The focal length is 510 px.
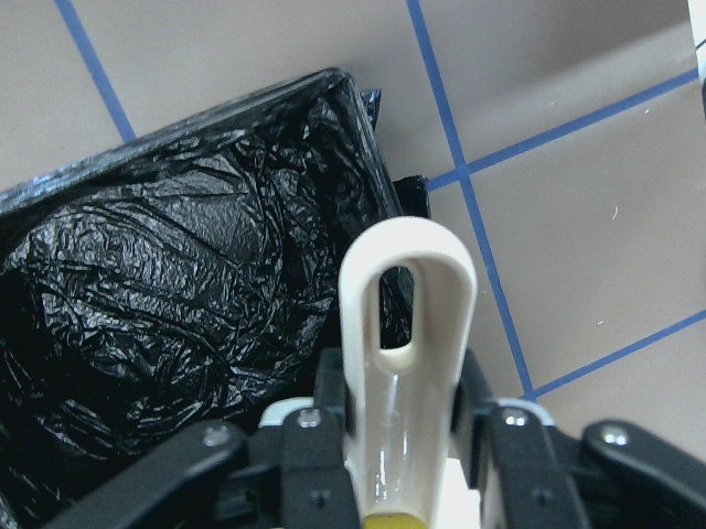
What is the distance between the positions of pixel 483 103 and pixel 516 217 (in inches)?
4.03

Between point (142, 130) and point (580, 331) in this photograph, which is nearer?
point (142, 130)

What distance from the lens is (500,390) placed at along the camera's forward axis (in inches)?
18.77

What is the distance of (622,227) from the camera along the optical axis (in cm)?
47.0

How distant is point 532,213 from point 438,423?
0.340 meters

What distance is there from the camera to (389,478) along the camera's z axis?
0.168 metres

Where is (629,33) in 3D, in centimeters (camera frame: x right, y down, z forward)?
(23.2, -19.7, 43.4)

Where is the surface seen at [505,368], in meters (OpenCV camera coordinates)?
(0.137, 0.098, 0.474)

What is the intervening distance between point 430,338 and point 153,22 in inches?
13.28

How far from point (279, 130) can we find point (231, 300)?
0.450ft

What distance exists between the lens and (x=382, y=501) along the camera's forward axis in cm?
17.2

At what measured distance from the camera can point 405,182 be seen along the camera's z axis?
1.354 ft

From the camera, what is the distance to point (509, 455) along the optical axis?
9.4 centimetres

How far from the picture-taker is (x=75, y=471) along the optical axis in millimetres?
404

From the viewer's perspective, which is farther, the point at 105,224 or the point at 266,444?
the point at 105,224

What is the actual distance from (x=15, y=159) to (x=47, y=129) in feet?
0.103

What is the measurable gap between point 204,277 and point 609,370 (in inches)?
15.33

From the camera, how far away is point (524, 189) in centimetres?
44.3

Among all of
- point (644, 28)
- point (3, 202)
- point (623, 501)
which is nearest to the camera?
point (623, 501)

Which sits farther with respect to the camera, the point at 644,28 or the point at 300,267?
the point at 644,28

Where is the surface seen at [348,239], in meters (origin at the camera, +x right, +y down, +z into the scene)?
(-0.008, -0.019, 0.406)

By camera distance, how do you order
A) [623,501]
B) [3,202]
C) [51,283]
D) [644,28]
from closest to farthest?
1. [623,501]
2. [3,202]
3. [51,283]
4. [644,28]

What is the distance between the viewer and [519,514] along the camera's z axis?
0.257 feet
